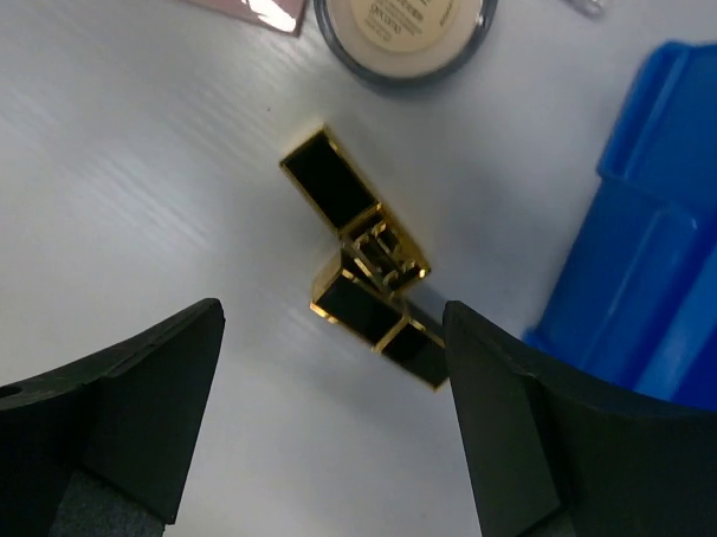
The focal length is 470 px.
Question: If the hand keeps moving straight where it points, how far until the fingertips are level with the blue bin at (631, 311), in inches?
Answer: 0.2 inches

Question: If the hand keeps moving straight where it points, how far until the fingertips are level with the round beige compact?
A) 3.1 inches
B) 6.4 inches
Answer: A) 3.1 inches

Question: How far sideways must you move the gripper to be aligned with the round beige compact?
A) right by 0.9 inches
B) left by 0.9 inches
Answer: A) right by 0.9 inches

Question: Camera view: the blue bin left or right of the gripper?
A) left
B) right
Answer: B) right

